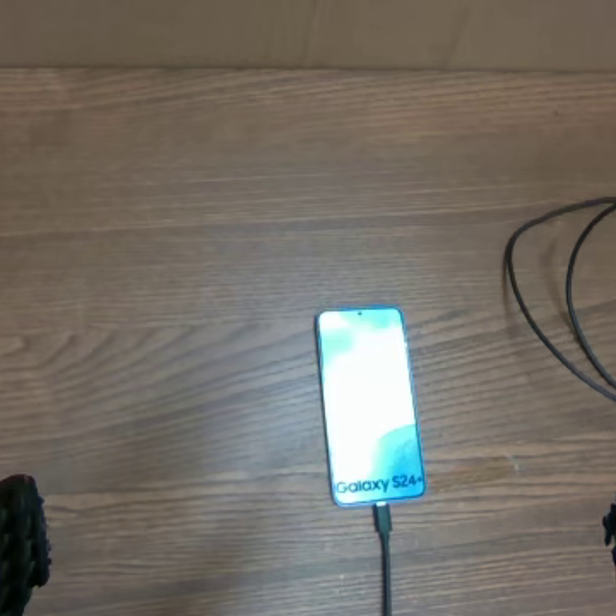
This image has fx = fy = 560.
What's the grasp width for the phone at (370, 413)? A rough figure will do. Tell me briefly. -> In reality, the phone at (370, 413) is 3 inches wide.
